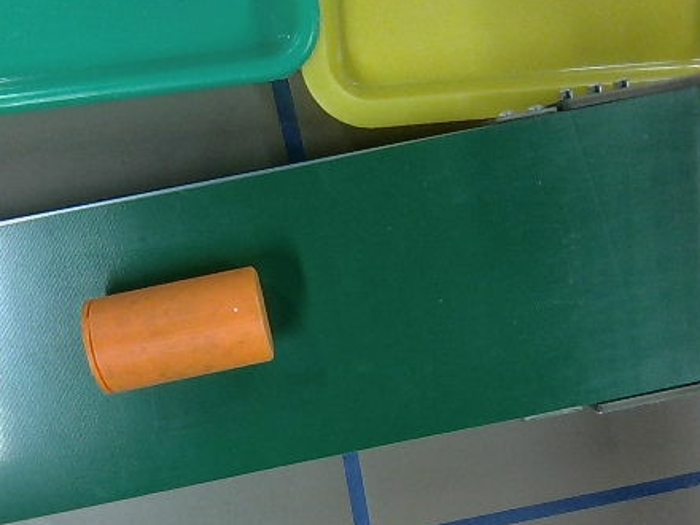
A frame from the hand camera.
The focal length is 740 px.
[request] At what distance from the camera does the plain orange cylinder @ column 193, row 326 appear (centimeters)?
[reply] 33.0 cm
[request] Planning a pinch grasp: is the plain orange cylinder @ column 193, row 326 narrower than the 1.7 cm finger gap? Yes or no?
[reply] no
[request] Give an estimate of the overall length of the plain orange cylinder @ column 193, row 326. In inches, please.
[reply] 3.2 in
